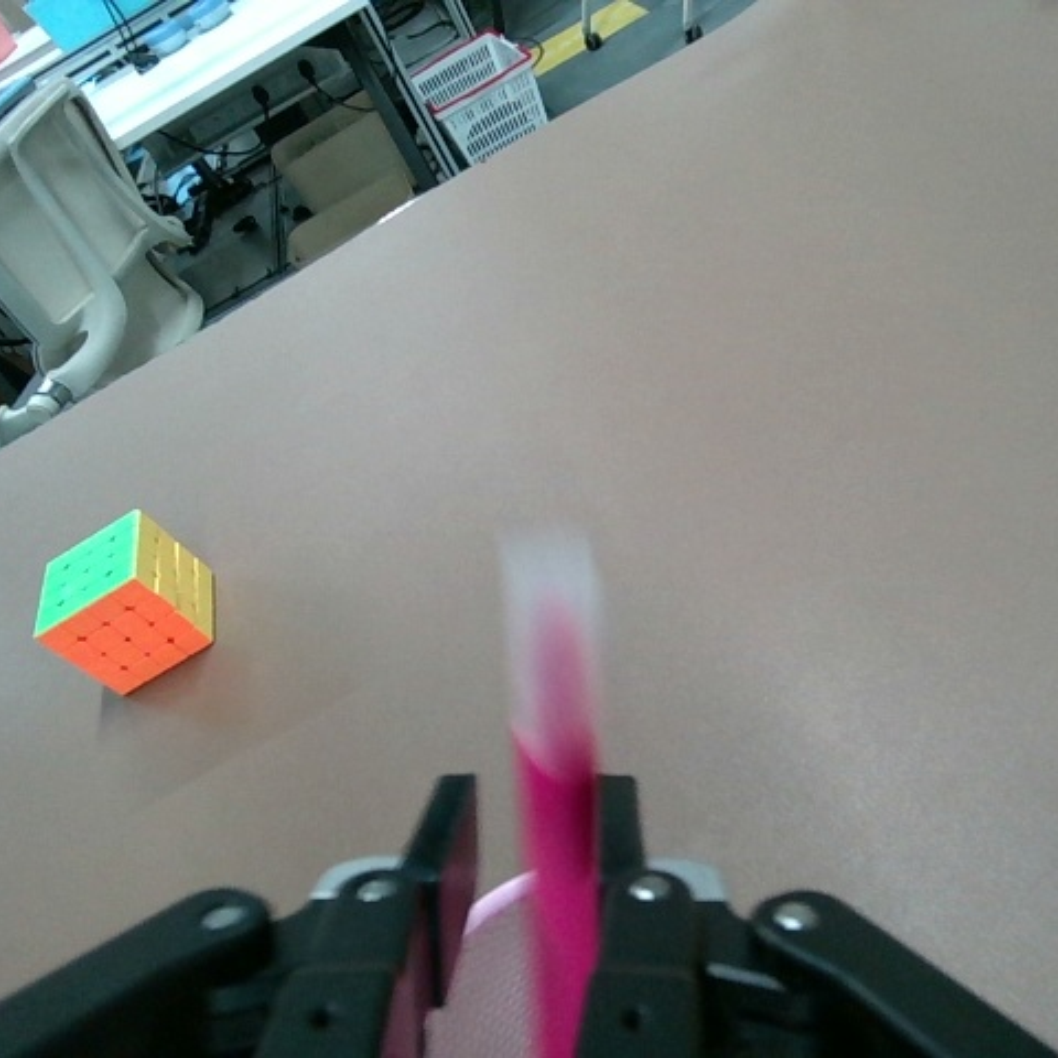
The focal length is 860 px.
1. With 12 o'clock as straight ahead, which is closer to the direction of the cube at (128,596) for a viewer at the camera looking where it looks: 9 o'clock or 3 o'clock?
9 o'clock.
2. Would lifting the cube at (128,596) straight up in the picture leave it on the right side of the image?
No.
